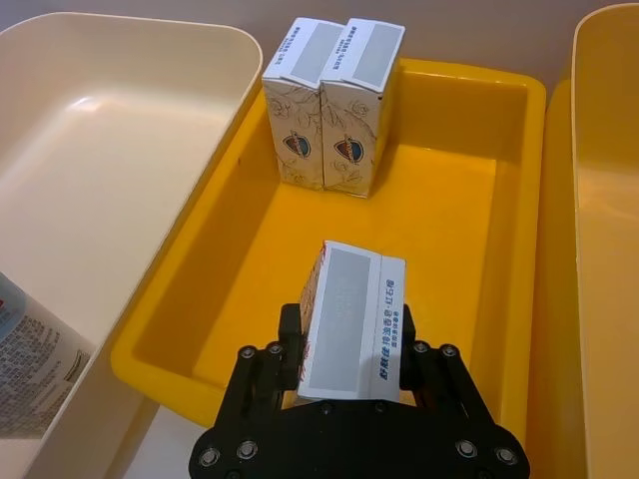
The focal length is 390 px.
> How much more distant from the viewpoint is the surface at x=475, y=152 than the surface at x=287, y=368, in millimeters? Reply in plain English.
About 157 millimetres further away.
> How much more distant from the viewpoint is the surface at x=326, y=226 than the surface at x=292, y=341, in millimeters? Reply in plain English.
About 137 millimetres further away.
> How much more distant from the viewpoint is the surface at x=97, y=232 than the surface at x=557, y=312, in millimeters? Reply in plain English.
About 166 millimetres further away.
